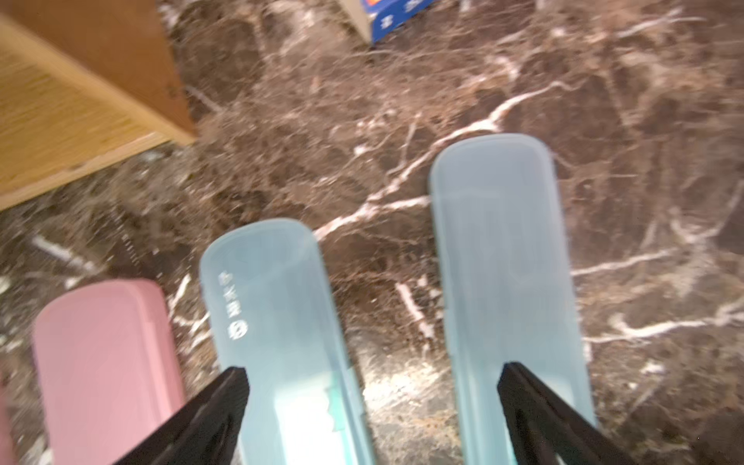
Q1. How far is the light blue pencil case located at (x=277, y=334) laterally from where the fingertips are?
A1. left 6.6 cm

Q2. How far should you strafe to line up with the pink case located at (x=104, y=349)?
A2. left 16.7 cm

Q3. Along the approach direction, how far must the gripper still advance to reach the light blue pencil case located at (x=277, y=334)?
A3. 6.6 cm

Q4. Looking down the gripper's axis, how far ahead of the tips is the pink case located at (x=104, y=349)?
A4. 4.9 cm

